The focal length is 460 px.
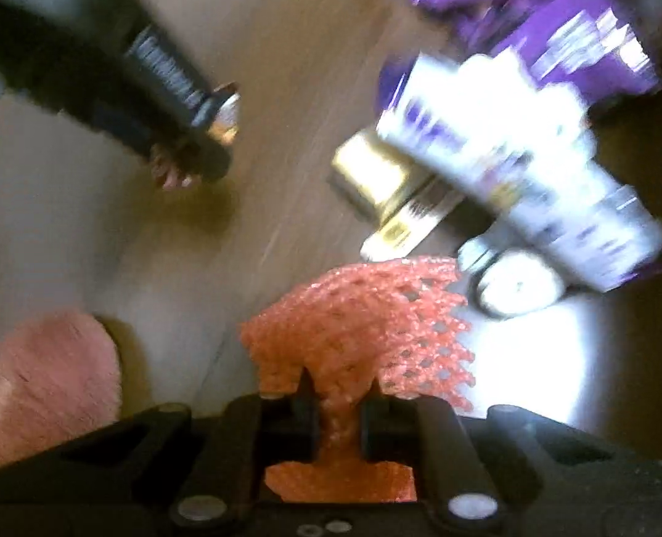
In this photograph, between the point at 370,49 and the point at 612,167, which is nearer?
the point at 612,167

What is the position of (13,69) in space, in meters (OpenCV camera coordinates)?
(-0.132, -0.082, 0.143)

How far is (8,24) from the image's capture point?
0.381ft

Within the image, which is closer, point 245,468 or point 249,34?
point 245,468

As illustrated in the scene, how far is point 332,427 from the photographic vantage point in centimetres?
10.9

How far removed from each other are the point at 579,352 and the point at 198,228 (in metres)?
0.300

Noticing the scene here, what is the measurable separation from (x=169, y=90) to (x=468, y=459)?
15.7 cm

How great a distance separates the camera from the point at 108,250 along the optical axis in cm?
38.6

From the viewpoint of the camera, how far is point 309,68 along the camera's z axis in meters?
0.351

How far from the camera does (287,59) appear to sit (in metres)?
0.355

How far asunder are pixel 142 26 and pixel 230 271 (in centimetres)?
23.1

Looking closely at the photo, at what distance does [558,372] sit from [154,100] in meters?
0.273

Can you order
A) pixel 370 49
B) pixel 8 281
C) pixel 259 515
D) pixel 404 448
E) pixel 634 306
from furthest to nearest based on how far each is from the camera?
pixel 8 281, pixel 370 49, pixel 634 306, pixel 404 448, pixel 259 515

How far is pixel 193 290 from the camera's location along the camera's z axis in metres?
0.357

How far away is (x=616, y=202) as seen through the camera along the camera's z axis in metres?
0.205

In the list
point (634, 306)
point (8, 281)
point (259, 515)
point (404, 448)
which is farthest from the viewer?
point (8, 281)

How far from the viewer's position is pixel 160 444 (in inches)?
2.90

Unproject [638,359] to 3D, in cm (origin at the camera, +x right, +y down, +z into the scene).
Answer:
(20.4, 6.1, 25.1)

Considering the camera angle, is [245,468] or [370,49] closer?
[245,468]

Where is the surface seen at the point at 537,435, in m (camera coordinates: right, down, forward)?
(0.038, 0.031, 0.075)

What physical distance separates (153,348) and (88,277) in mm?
102

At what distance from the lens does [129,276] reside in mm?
375

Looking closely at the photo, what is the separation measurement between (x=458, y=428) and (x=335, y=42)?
343 mm
